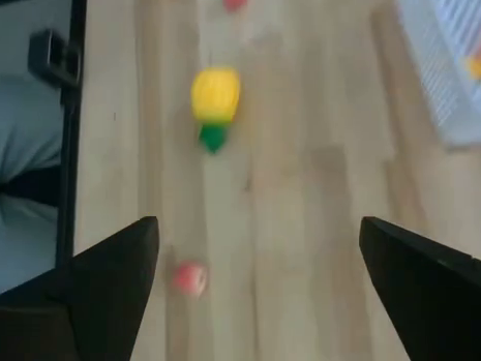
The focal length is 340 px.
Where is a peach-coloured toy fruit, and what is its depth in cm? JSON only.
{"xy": [191, 277], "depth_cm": 30.1}
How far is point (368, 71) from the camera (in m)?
0.320
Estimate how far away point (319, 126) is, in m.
0.317
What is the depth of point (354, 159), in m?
0.304
